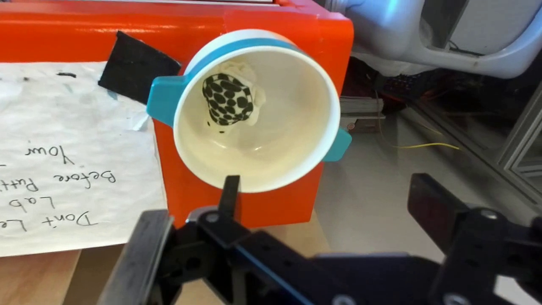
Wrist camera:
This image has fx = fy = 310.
Prompt: Can you estimate how wide the angular teal handle at (168, 87) actually is, in m? Leave out the unit.
Response: 0.019

Prompt: Actual length of the angular teal handle at (168, 87), please. [m] Leave out the unit.
Response: 0.032

Prompt: Compare the depth of the black square and the angular teal handle at (168, 87). Which is farther?
Response: black square

Prompt: What's the depth of the paper sheet in this frame, in m? Leave out the unit.
Response: 0.297

